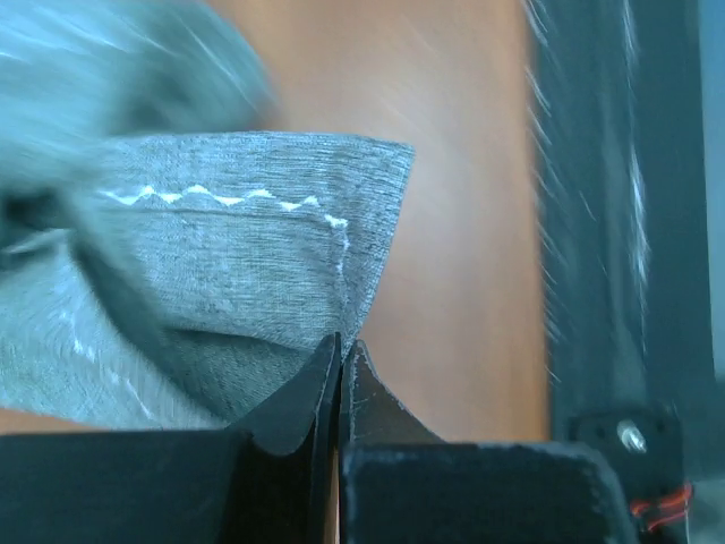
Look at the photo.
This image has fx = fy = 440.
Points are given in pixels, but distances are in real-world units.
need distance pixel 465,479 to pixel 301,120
Somewhere around 25.7 centimetres.

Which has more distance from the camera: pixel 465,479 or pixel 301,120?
Pixel 301,120 lies farther out.

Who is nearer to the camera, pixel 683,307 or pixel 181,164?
Should be pixel 181,164.

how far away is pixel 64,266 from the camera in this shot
19.8 centimetres or so.

